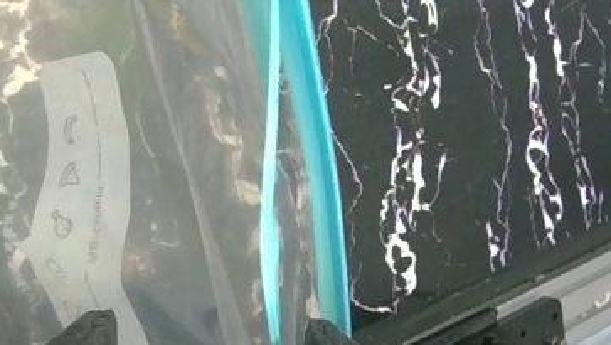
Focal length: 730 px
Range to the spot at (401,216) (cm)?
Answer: 49.3 cm.
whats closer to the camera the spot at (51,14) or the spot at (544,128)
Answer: The spot at (51,14).
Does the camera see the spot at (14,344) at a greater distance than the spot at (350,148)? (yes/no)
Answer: No.
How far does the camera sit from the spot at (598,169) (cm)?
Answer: 63.2 cm.
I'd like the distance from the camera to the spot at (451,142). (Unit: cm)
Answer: 52.3 cm.
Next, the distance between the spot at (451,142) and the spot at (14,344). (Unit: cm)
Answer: 32.3 cm.
